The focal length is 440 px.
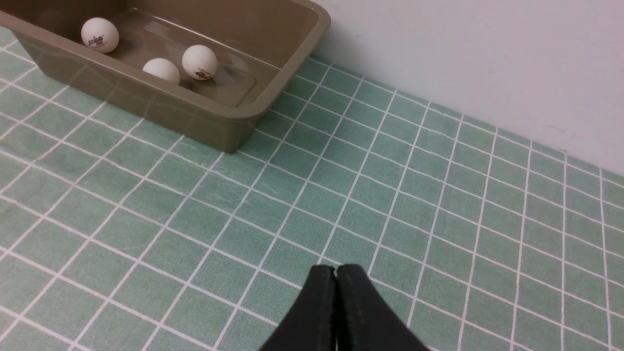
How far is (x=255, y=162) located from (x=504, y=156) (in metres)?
0.32

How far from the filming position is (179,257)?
0.40 m

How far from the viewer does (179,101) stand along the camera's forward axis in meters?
0.40

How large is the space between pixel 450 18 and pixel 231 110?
29.1cm

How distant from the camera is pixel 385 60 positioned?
588mm

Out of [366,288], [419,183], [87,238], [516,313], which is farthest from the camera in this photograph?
[419,183]

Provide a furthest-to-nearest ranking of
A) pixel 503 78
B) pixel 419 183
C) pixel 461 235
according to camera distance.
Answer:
pixel 503 78 > pixel 419 183 > pixel 461 235

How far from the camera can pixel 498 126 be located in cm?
60.0

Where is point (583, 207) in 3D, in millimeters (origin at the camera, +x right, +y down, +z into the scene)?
(318, 29, 539)

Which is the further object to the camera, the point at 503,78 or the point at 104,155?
the point at 503,78

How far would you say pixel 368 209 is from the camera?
0.47 m

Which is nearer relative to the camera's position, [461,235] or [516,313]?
[516,313]

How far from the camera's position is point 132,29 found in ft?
1.88

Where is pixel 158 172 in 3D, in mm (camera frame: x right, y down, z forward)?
(-164, -11, 447)

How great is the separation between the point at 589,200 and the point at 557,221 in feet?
0.23

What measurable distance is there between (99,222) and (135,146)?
0.10 m

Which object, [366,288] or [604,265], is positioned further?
[604,265]

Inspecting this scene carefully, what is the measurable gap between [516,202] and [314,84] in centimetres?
28.9

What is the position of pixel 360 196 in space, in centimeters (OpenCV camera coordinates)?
(4.3, 1.4, 48.0)

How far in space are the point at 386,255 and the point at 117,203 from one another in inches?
10.32

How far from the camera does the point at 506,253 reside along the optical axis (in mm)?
472

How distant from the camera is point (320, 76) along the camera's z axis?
59.3 centimetres

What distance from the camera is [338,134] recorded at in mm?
533
